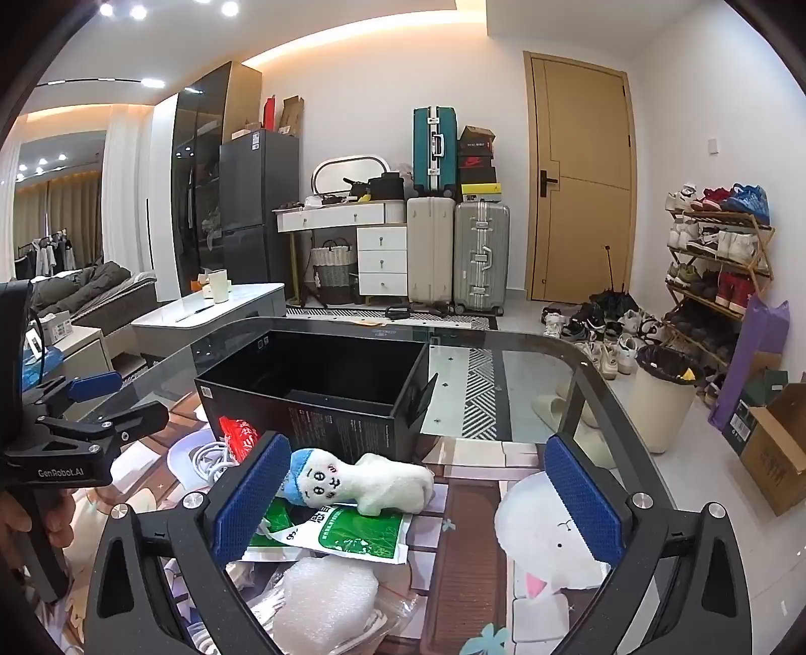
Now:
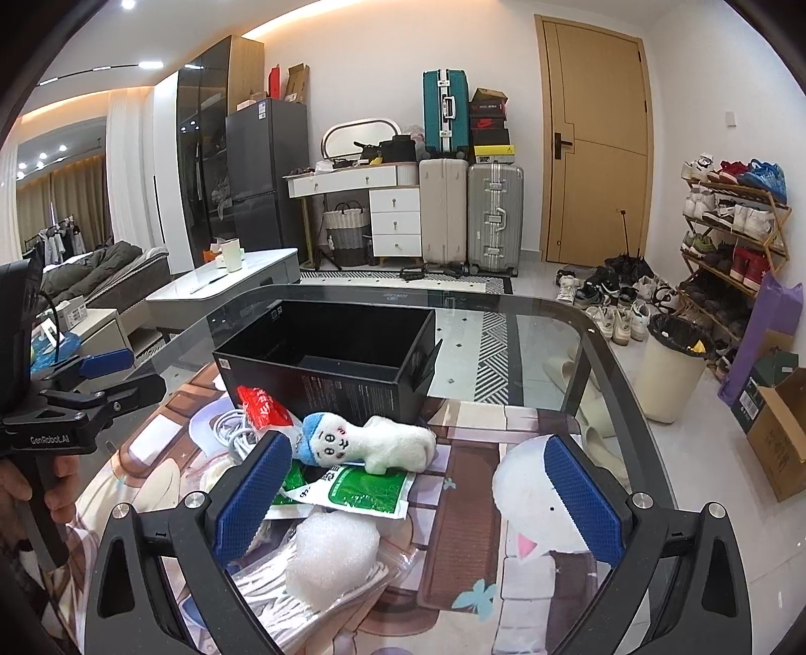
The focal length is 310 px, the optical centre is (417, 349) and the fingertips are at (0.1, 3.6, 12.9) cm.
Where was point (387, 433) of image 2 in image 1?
[381, 471]
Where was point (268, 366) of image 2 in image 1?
[254, 397]
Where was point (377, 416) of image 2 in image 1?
[370, 453]
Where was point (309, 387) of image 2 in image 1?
[297, 421]
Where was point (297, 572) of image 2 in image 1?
[286, 621]
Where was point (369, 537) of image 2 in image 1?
[366, 584]
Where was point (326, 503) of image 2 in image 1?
[316, 546]
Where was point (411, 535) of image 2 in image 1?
[410, 580]
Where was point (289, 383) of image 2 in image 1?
[275, 416]
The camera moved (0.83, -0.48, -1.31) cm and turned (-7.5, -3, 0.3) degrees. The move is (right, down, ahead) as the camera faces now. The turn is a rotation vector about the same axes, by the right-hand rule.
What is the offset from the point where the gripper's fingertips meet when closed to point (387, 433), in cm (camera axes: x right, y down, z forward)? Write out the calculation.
Same point in image 1: (381, 471)
Lens distortion: small
With the camera's turn undone = (381, 471) rotated by (7.5, 3, -0.3) degrees = (399, 426)
Shift in x = 399 - 387 = 12 px
Pixels from centre = 399 - 417 = -18 px
Depth = (focal length * move right - pixels from centre * move ahead) / shift = (310 * 0.83 - (-18) * (-1.31)) / 12 = (257.3 - 23.58) / 12 = 233.72 / 12 = 19.5 cm
Right of the camera ~ -2.0 cm
Down from the camera ~ 5.4 cm
Offset = (right, down, depth) - fingertips = (-2.0, 5.4, 19.5) - (0.1, 3.6, 12.9) = (-2.1, 1.8, 6.6) cm
Between the fingers? no
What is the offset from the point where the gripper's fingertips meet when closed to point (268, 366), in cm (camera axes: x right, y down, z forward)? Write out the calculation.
Same point in image 1: (254, 397)
Lens distortion: too large to triangulate
Estimated depth ~ 21.2 cm
Right of the camera ~ -11.1 cm
Down from the camera ~ 1.3 cm
Offset = (right, down, depth) - fingertips = (-11.1, 1.3, 21.2) - (0.1, 3.6, 12.9) = (-11.2, -2.3, 8.3) cm
Between the fingers? no
